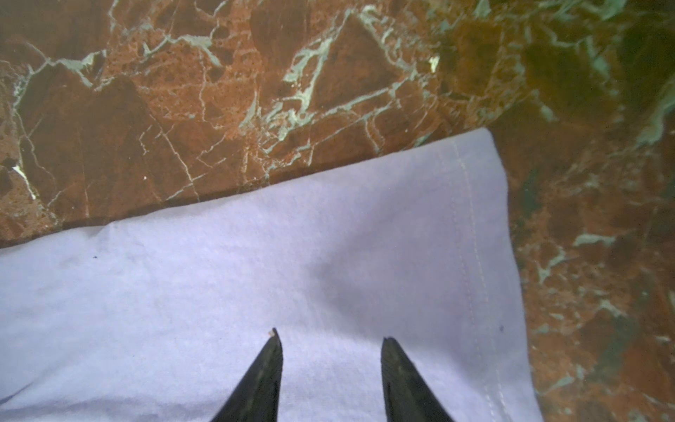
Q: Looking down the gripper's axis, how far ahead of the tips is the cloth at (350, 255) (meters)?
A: The approach depth from the fingertips to the cloth at (350, 255) is about 0.033 m.
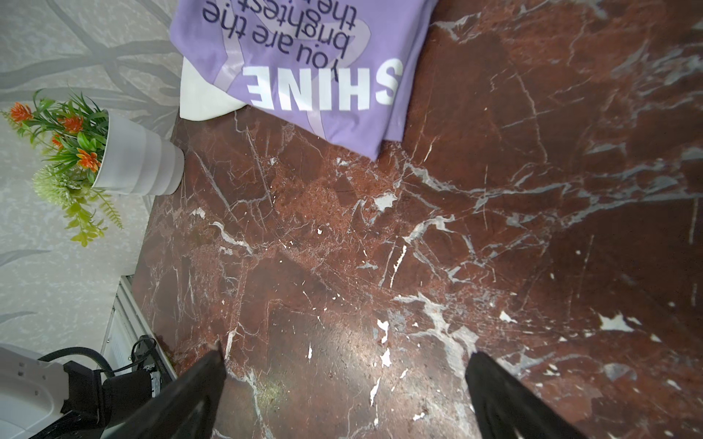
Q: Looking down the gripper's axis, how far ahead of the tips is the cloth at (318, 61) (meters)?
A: The approach depth from the fingertips to the cloth at (318, 61) is about 0.181 m.
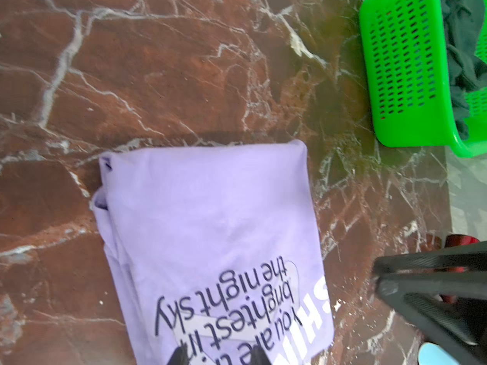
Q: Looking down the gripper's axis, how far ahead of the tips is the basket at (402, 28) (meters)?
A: The approach depth from the fingertips to the basket at (402, 28) is about 0.315 m.
